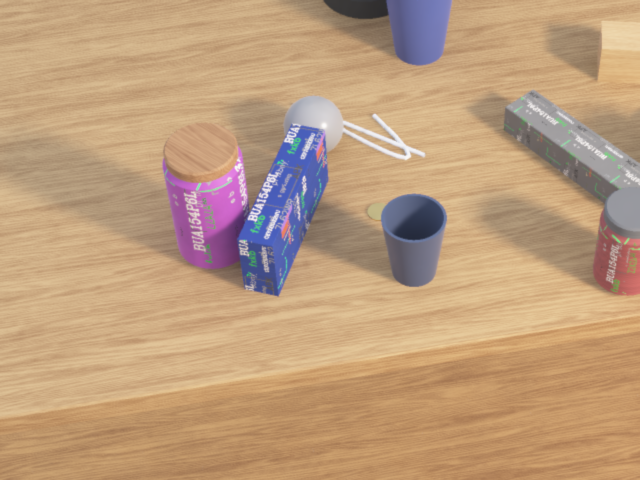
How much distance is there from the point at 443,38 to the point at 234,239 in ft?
1.306

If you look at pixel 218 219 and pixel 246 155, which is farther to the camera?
pixel 246 155

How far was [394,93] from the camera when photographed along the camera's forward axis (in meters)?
1.636

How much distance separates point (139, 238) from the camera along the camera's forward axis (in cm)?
150.5

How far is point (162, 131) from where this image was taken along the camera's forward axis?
63.56 inches

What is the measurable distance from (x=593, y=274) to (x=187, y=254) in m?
0.426

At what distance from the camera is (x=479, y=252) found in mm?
1465

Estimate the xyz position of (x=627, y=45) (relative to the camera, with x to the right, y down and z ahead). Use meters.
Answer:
(0.356, -0.225, 1.595)

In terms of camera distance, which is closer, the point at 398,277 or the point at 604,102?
the point at 398,277

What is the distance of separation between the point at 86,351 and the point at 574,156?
1.845 ft

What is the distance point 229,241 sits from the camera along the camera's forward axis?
143.8 centimetres

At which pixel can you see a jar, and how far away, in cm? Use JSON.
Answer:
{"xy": [206, 193], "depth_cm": 137.6}

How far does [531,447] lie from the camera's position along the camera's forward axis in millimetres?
2115

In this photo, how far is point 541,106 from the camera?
155.5 cm

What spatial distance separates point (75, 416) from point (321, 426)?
32.76 inches

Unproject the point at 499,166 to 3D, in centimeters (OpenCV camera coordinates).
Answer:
(20.2, -8.3, 154.8)

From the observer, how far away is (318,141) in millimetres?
1474

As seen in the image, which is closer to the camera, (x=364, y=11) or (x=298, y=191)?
(x=298, y=191)
